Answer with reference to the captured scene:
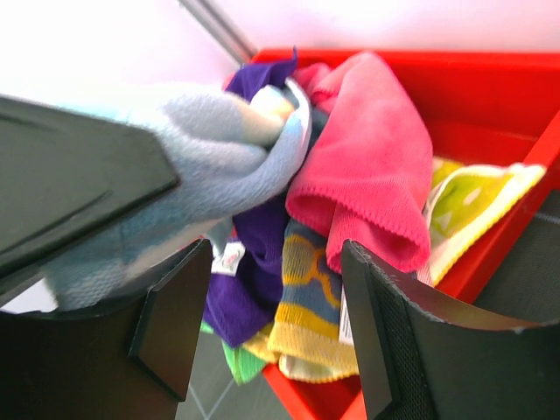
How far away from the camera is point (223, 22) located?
1.589ft

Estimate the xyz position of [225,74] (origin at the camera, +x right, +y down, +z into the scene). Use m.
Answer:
(-0.087, -0.209, 0.529)

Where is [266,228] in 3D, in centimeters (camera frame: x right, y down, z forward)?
(-1.0, 1.3, 23.1)

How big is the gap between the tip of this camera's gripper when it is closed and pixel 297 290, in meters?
0.054

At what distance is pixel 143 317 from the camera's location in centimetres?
7.8

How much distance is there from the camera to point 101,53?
1.413 ft

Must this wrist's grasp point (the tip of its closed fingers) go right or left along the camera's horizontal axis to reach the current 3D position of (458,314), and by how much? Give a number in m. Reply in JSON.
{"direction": "right", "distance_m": 0.041}

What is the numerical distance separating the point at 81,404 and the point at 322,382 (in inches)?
8.60

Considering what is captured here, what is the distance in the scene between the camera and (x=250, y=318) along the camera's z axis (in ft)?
0.787

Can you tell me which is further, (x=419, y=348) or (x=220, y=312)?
(x=220, y=312)

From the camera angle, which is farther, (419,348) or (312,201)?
(312,201)

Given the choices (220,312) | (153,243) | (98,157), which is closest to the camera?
(98,157)

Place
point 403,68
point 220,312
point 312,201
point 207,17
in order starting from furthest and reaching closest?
point 207,17 > point 403,68 > point 220,312 > point 312,201

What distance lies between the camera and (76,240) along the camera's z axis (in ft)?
0.200

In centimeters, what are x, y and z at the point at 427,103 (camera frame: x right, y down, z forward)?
(14.0, -10.2, 32.7)

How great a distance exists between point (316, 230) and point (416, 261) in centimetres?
6.3

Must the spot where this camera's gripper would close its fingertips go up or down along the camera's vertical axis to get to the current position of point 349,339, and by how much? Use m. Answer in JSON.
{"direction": "down", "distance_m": 0.053}

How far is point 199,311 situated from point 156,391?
0.043m

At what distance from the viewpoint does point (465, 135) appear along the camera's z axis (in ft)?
1.021

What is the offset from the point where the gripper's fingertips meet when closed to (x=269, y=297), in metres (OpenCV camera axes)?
(-0.006, 0.047, 0.101)

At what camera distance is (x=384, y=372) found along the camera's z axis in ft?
0.300

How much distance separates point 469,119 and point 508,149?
0.044 meters

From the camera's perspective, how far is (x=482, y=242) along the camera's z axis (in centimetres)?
19.0

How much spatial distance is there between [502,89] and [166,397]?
0.292 meters

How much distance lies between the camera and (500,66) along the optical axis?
24.1 centimetres

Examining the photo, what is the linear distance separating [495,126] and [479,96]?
0.110 feet

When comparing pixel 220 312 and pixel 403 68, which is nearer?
pixel 220 312
